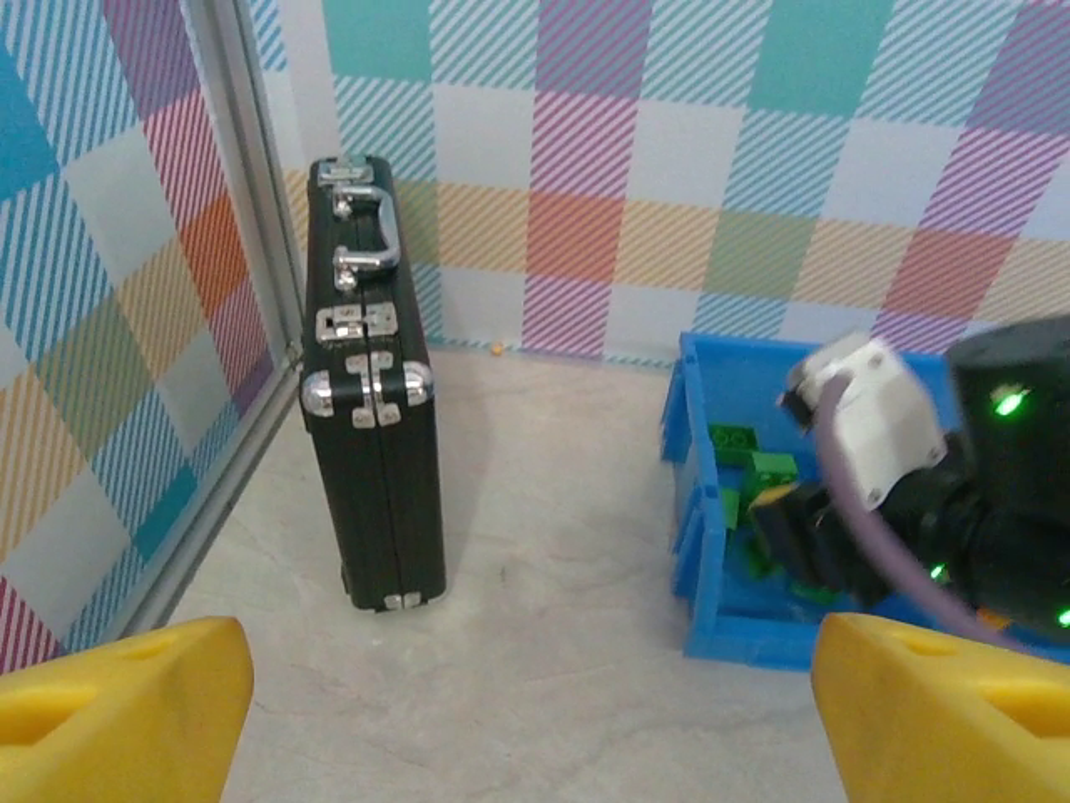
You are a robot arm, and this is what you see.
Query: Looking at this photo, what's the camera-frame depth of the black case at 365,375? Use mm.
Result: 318 millimetres.
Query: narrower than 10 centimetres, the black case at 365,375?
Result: Yes.
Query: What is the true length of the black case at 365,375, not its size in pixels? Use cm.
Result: 33.1 centimetres.
